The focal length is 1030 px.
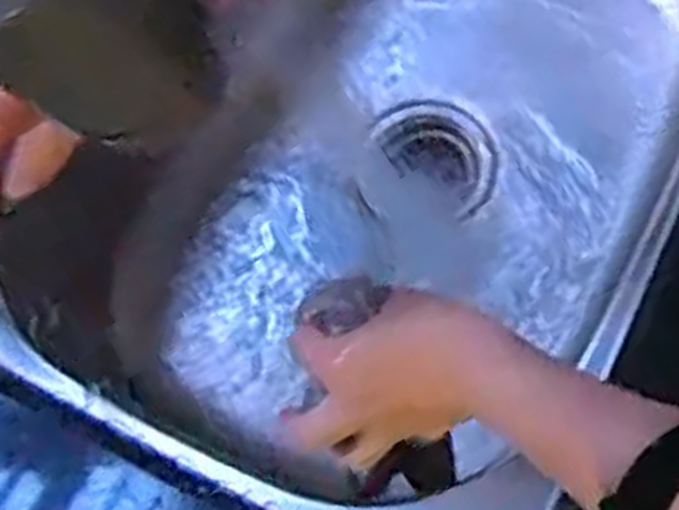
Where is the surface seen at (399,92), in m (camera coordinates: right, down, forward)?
(0.048, -0.131, 0.829)

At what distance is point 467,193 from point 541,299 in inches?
4.17

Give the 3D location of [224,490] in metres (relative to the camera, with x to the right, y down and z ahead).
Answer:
(-0.056, 0.118, 0.564)

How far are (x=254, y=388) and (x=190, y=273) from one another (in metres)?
0.10

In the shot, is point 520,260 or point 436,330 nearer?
point 436,330

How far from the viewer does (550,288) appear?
2.430 ft

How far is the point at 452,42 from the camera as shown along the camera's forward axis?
0.83 meters

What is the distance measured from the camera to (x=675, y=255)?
55.6 cm

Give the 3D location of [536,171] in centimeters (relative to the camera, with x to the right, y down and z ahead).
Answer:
(15.1, -6.3, 78.3)

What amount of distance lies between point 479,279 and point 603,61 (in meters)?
0.20

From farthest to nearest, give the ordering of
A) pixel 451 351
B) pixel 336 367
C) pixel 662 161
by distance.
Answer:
pixel 662 161, pixel 336 367, pixel 451 351

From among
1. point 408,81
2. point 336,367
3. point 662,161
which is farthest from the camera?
point 408,81

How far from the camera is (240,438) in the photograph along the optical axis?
74.4cm

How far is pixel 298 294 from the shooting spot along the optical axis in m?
0.78

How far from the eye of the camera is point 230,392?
0.76m

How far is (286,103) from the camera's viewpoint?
2.751ft

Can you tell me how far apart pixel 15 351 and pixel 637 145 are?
1.466 ft

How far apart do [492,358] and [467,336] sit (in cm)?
1.9

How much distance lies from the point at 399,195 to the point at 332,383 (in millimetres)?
316

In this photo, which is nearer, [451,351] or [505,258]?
[451,351]

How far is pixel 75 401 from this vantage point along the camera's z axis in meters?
0.59

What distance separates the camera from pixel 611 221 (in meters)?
0.75

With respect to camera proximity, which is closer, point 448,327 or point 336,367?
point 448,327
